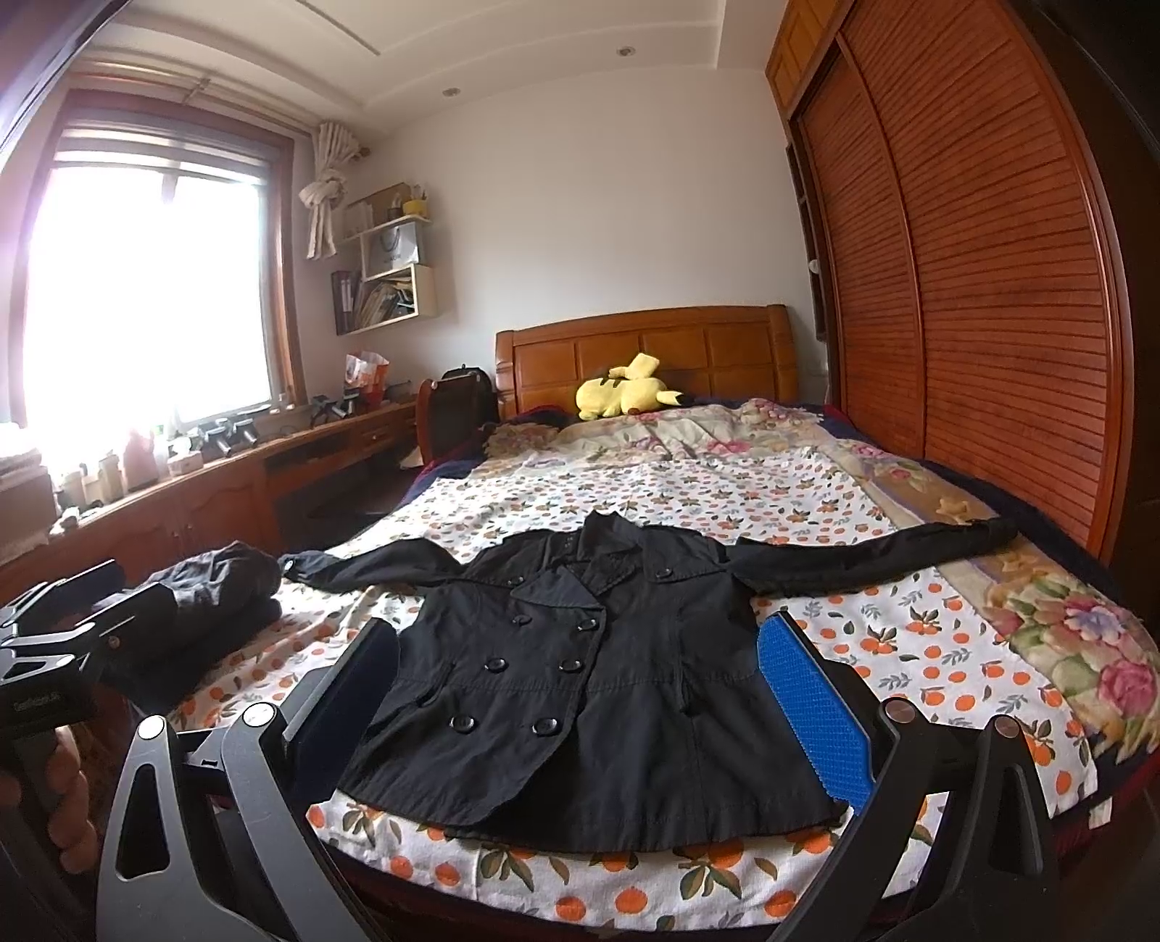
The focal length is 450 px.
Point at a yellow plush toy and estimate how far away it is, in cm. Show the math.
Pixel: (630, 390)
Opposite edges: (576, 398), (658, 379)
Apparent size = sqrt((658 - 576)**2 + (398 - 379)**2) = 84 px
True size ~ 38.5 cm
Depth = focal length * true size / apparent size = 450 * 38.5 / 84 = 206.2 cm
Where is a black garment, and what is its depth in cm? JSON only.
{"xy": [581, 698], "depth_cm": 41.4}
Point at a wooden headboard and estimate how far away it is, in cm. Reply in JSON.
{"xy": [726, 351], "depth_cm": 200.5}
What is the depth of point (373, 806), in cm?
28.2
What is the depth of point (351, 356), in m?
2.041
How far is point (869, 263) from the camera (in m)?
1.130
